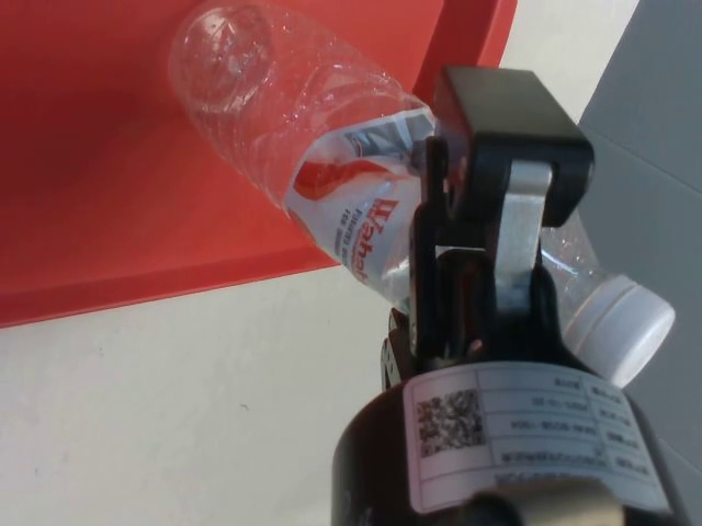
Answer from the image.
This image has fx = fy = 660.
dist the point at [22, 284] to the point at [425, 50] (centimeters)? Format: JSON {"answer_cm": 25.2}
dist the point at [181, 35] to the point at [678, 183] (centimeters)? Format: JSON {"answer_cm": 90.1}
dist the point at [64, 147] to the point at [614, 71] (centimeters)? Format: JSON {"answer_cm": 93.1}
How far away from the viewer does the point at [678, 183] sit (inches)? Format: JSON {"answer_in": 39.0}
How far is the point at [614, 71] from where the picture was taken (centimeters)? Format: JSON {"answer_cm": 102.0}
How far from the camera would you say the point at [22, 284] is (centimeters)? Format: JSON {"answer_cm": 32.0}
